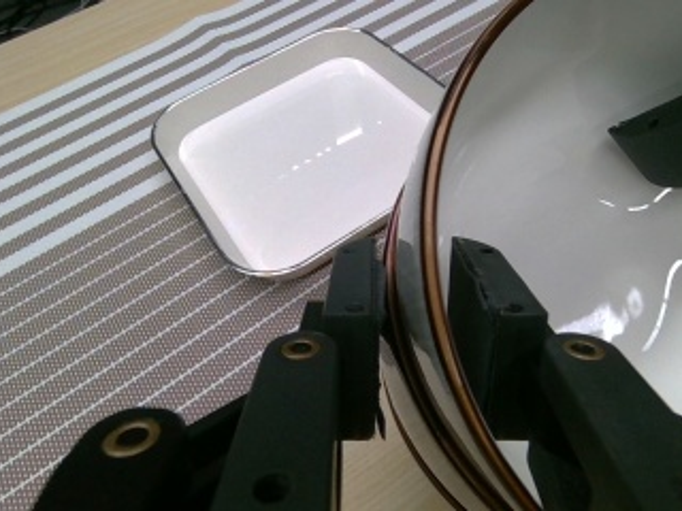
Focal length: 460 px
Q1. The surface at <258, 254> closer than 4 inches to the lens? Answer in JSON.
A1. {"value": false}

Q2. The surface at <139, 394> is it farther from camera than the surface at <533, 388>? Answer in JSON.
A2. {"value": true}

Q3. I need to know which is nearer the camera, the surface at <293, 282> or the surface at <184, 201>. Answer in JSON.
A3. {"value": "surface at <293, 282>"}

